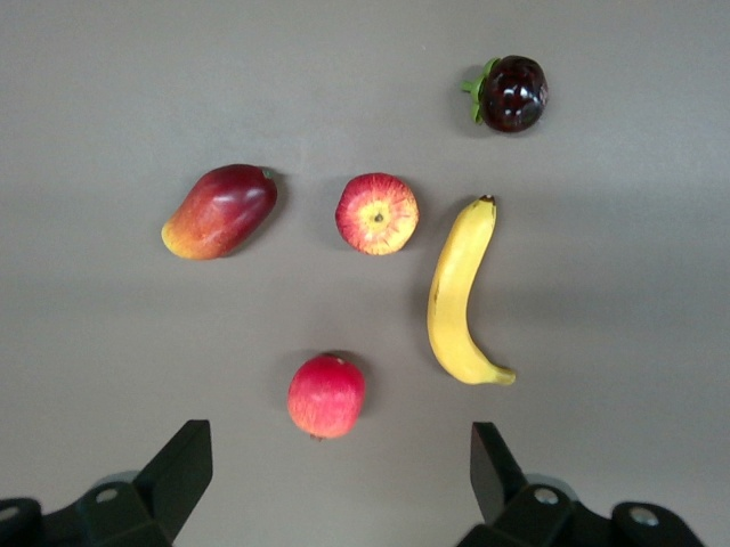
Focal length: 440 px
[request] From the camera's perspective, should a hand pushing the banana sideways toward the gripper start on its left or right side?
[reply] right
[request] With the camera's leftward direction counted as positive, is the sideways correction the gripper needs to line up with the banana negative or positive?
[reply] negative
